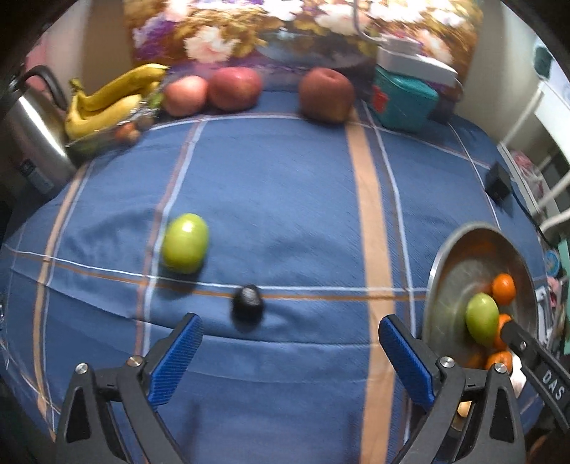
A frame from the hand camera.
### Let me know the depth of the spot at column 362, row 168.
The distance from the camera to the spot at column 362, row 168 is 8.7 inches.

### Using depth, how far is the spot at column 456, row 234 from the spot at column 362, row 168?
The distance from the spot at column 456, row 234 to the spot at column 362, row 168 is 4.9 inches.

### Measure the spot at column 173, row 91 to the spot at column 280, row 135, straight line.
distance from the spot at column 173, row 91 to the spot at column 280, row 135 is roughly 7.0 inches

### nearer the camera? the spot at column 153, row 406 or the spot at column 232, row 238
Comparing how far the spot at column 153, row 406 and the spot at column 232, row 238 are from the camera, the nearer is the spot at column 153, row 406.

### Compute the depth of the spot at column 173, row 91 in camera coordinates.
The spot at column 173, row 91 is at a depth of 8.6 inches.

